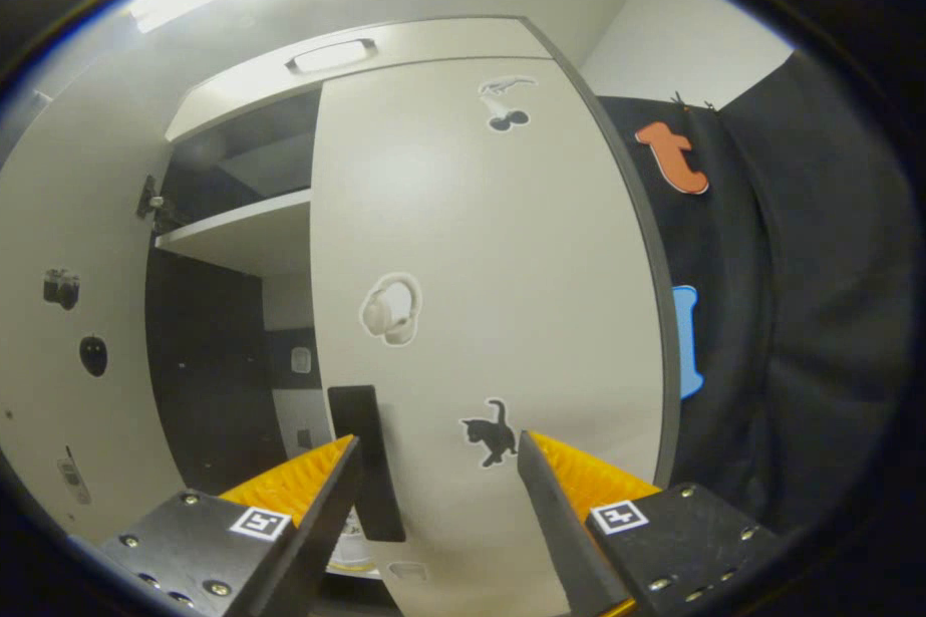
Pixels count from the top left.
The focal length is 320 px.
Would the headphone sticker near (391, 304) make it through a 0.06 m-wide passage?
Yes.

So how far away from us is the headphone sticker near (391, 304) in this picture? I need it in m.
0.212 m.

